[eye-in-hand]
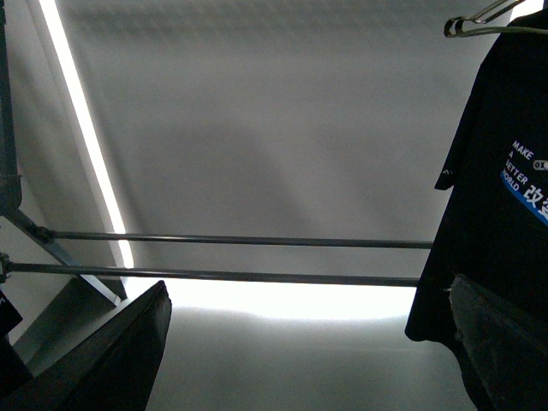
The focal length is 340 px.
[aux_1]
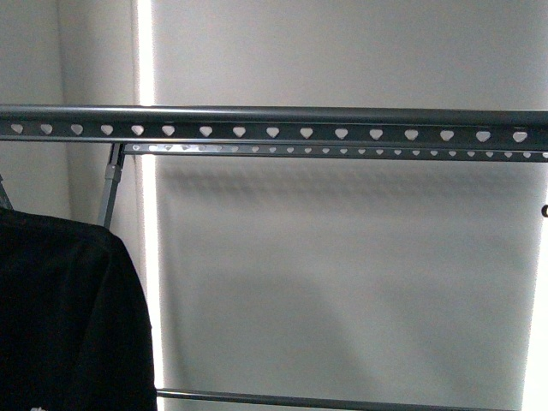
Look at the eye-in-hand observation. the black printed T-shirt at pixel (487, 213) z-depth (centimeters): 69.0
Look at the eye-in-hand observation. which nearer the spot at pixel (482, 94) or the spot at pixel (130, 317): spot at pixel (130, 317)
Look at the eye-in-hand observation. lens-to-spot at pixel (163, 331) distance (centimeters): 9.4
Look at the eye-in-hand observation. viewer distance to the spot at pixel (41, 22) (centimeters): 103.1
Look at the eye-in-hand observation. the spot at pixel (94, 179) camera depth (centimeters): 133.4
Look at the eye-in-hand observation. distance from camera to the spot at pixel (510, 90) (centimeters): 59.8
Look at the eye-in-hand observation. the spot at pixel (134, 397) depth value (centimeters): 7.9
